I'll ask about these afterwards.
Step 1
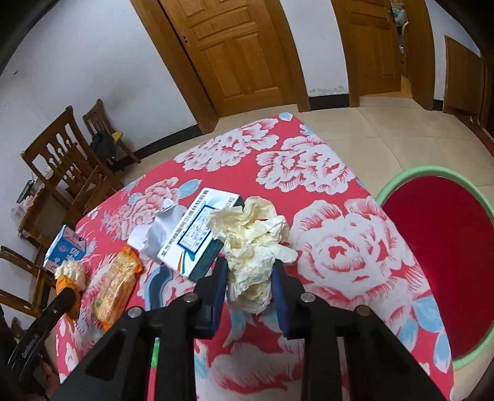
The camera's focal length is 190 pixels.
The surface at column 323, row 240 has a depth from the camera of 14.3 cm.
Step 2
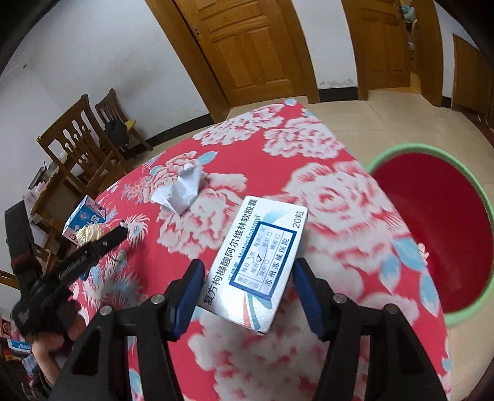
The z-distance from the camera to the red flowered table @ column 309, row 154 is 21.3 cm.
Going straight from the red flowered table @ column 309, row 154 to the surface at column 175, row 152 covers 26.5 cm.
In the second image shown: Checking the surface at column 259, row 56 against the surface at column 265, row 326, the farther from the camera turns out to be the surface at column 259, row 56.
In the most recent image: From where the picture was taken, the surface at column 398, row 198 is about 25.0 cm away.
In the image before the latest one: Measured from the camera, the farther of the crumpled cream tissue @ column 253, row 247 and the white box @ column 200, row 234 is the white box.
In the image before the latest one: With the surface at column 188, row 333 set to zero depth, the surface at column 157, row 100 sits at 127.8 cm.
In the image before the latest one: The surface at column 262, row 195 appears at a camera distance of 19.4 cm.
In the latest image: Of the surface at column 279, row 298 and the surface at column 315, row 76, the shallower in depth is the surface at column 279, row 298.
